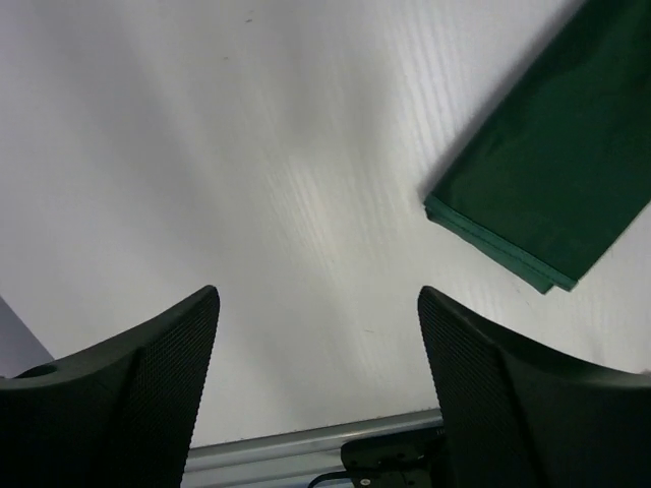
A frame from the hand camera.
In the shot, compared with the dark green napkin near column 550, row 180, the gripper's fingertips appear lower.
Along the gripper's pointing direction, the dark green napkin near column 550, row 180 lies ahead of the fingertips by 7 centimeters.
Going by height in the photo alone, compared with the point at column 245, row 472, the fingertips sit higher.
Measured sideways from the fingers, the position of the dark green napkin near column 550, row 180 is 12 centimeters right.
